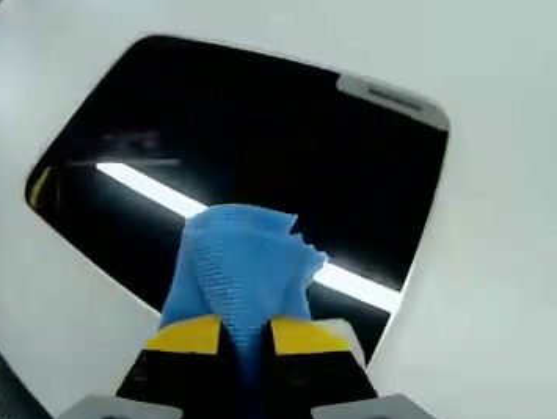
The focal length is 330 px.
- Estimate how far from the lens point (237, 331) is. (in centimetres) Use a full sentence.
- In camera coordinates, point (237, 331) has a depth of 9.9 centimetres.
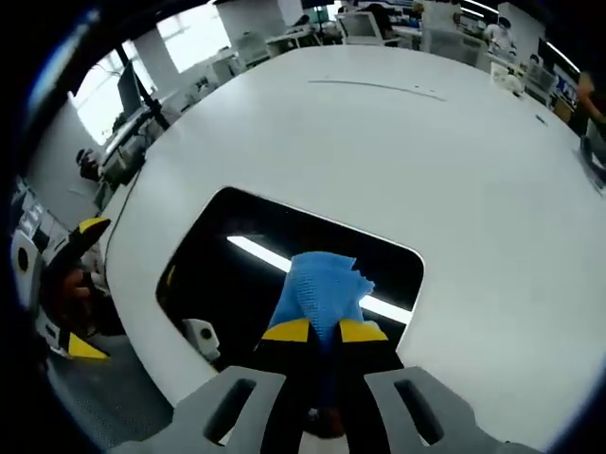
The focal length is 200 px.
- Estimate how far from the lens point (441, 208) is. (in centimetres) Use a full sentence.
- In camera coordinates, point (441, 208) has a depth of 15.5 centimetres.
